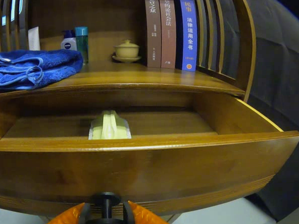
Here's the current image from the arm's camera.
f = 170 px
- Check whether the folded blue towel @ (27, 69) lies at a greater depth than the saucer @ (127, 60). True or false?
- false
- is the surface at (39, 99) further away than 10 in from cam
True or false?
- true
- Work out whether the surface at (51, 210) or the surface at (134, 21) is the more distant one. Answer in a sentence.
- The more distant is the surface at (134, 21).
- The dark knob @ (106, 199) — depth? Answer in a sentence.
- Its depth is about 4.4 in.
